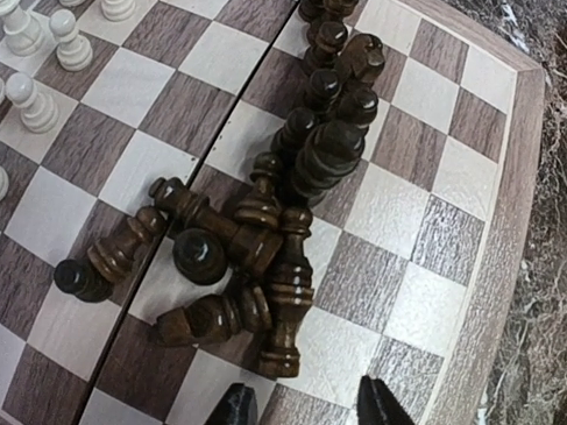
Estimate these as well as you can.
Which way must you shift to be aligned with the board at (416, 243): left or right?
right

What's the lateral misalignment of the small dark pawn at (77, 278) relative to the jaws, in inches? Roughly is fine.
3 left

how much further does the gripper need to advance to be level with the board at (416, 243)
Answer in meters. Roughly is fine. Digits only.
0.07

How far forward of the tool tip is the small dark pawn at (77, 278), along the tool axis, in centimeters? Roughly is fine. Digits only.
2

